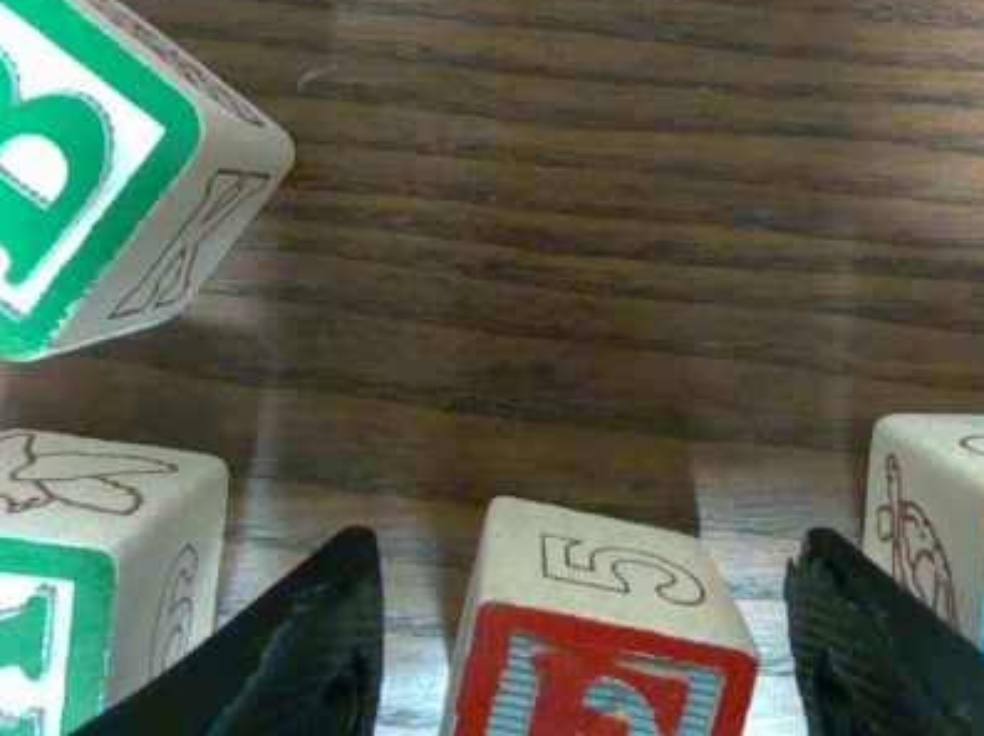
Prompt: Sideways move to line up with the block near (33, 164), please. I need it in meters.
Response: left by 0.049 m

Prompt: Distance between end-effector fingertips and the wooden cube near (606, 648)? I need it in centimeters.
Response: 1.6 cm

